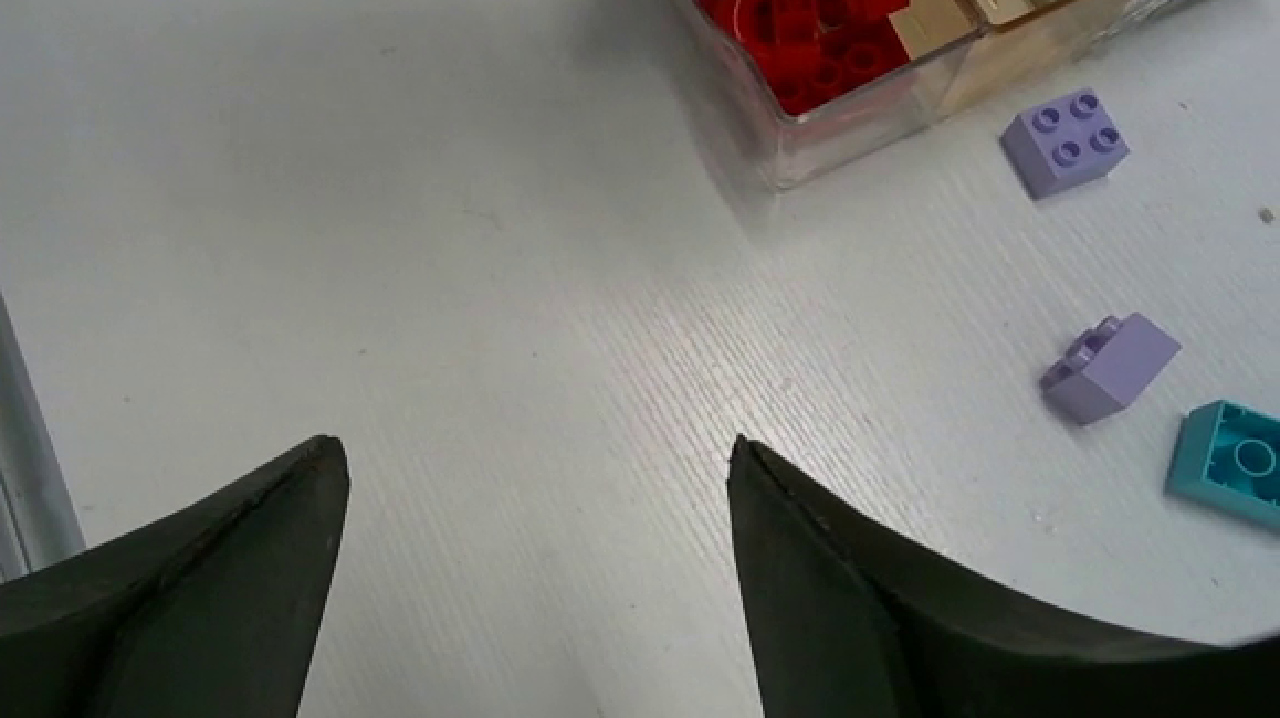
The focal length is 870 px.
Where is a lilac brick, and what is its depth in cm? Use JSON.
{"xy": [1115, 361], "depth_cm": 30.1}
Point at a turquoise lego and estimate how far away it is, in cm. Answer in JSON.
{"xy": [1228, 445], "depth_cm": 30.1}
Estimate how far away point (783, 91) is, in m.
0.346
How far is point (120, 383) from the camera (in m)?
0.365
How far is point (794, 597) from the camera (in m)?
0.109
